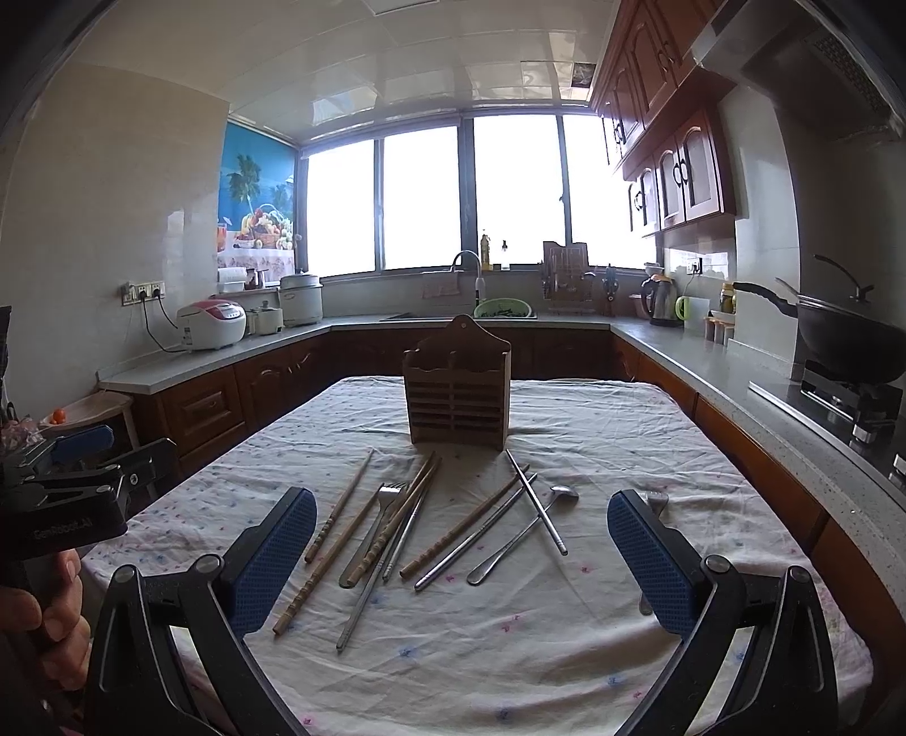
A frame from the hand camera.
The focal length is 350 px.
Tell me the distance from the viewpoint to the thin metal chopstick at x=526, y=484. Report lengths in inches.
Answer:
approximately 15.3 in
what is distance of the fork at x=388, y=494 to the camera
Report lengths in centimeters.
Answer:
approximately 37.4 cm
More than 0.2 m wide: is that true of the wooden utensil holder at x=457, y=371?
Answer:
no
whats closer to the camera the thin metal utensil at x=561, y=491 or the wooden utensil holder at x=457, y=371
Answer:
the thin metal utensil
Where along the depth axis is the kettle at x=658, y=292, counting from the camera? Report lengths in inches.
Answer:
approximately 56.9 in
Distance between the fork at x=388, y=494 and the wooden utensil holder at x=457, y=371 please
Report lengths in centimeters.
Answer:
approximately 19.0 cm
